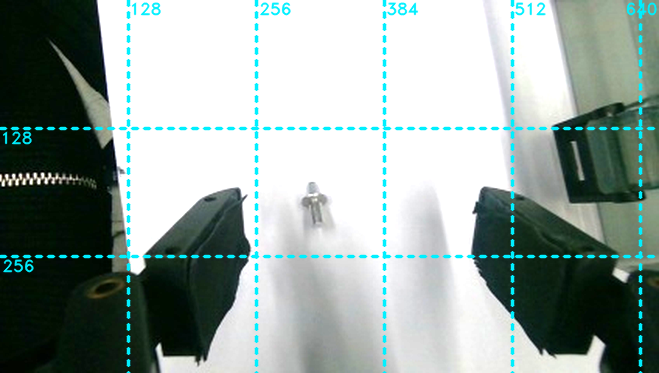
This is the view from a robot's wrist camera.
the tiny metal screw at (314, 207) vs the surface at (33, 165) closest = the tiny metal screw at (314, 207)
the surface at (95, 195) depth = 18 centimetres
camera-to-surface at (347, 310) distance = 12 centimetres
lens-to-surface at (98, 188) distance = 19 centimetres
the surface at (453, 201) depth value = 12 centimetres
